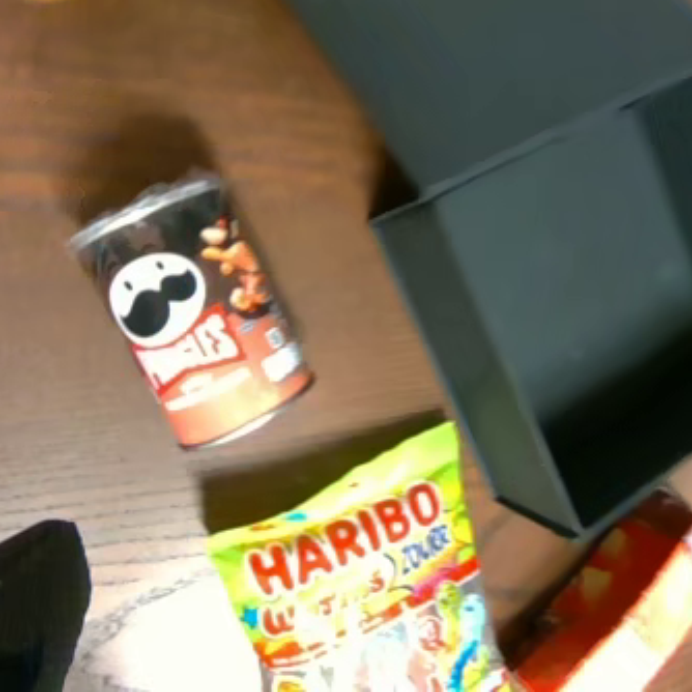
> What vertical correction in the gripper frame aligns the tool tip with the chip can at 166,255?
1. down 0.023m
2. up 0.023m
1.
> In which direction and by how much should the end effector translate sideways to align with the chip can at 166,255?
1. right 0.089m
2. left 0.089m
2.
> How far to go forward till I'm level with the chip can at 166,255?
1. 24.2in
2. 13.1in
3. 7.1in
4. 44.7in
3.
